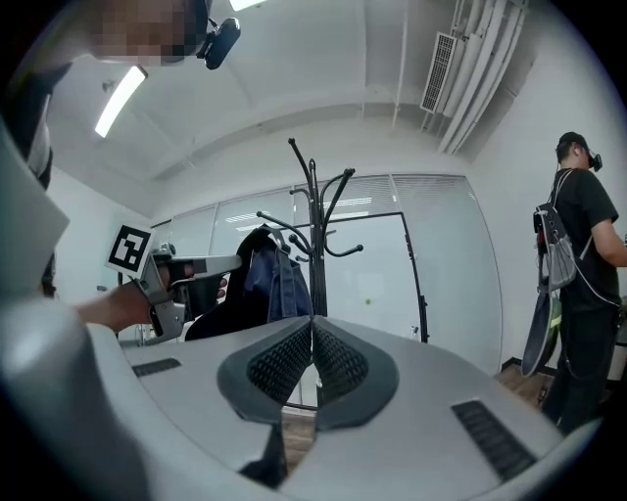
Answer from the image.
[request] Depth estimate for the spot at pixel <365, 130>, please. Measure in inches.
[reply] 63.4 in
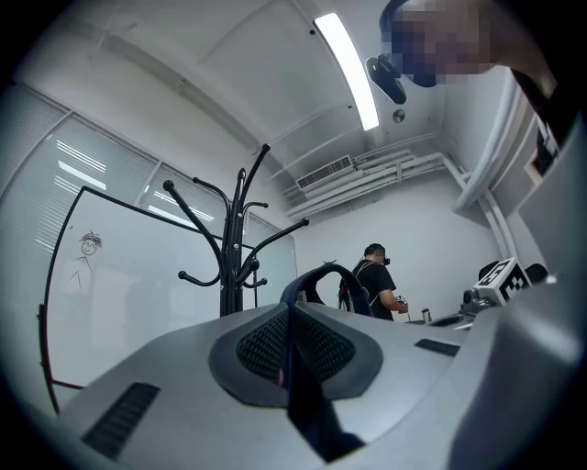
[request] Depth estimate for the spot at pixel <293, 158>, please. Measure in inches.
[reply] 85.1 in
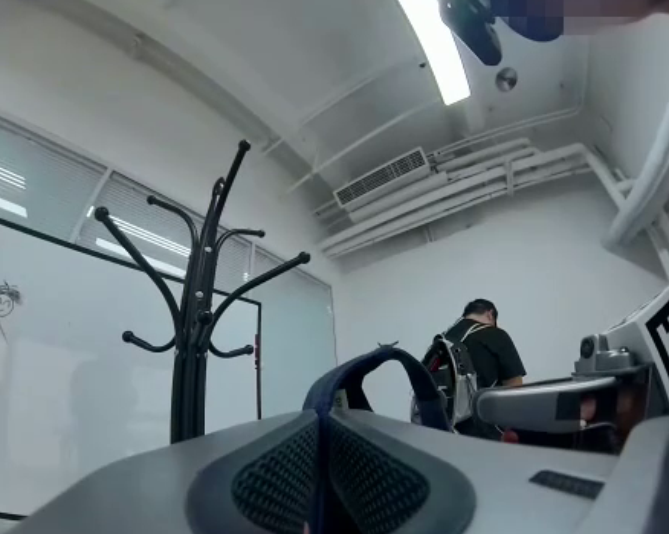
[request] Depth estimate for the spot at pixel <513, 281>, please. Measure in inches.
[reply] 70.1 in
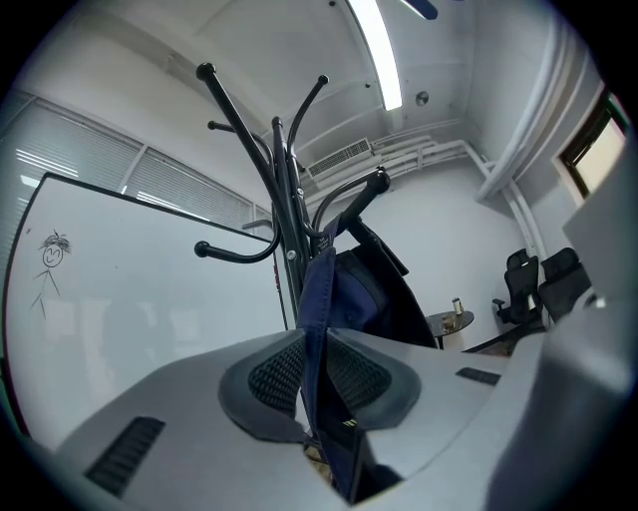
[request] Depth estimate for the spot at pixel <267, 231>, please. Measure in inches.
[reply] 61.2 in
